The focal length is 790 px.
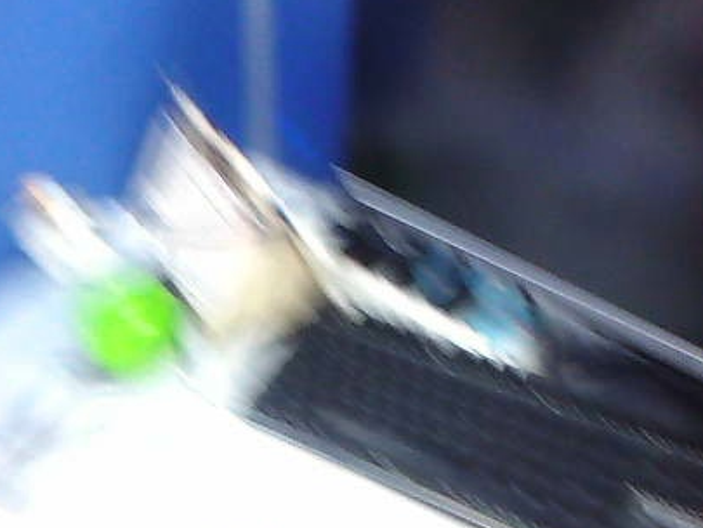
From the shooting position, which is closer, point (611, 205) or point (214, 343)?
point (611, 205)

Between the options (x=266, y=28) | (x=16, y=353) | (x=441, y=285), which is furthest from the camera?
(x=266, y=28)

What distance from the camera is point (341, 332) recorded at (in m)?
0.645

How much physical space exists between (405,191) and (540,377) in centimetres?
17.4

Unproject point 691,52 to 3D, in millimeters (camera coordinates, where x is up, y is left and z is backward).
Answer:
(110, -178, -418)

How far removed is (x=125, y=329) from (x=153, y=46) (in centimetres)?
28.3

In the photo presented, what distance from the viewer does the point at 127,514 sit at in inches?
21.82

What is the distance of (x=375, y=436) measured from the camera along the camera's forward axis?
1.890 feet

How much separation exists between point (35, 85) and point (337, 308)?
0.312 metres

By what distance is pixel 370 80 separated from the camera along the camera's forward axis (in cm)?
56.9

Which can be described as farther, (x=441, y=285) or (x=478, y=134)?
(x=441, y=285)

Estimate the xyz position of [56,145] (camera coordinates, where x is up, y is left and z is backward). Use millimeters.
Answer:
(105, 260, -684)

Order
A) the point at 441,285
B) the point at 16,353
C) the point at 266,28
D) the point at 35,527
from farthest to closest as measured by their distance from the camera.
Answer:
1. the point at 266,28
2. the point at 441,285
3. the point at 16,353
4. the point at 35,527

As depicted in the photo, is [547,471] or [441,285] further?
[441,285]

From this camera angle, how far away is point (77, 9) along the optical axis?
2.119 ft

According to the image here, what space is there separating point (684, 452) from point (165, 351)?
1.280 feet

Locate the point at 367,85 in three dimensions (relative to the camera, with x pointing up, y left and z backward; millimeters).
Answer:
(130, -11, -572)

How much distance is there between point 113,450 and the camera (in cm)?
59.6

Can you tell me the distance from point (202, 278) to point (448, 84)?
0.903ft

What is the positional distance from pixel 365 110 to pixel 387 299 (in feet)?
0.608

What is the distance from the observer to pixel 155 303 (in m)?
0.616

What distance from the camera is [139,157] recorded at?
0.770 meters

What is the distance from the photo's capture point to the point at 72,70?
0.666 m
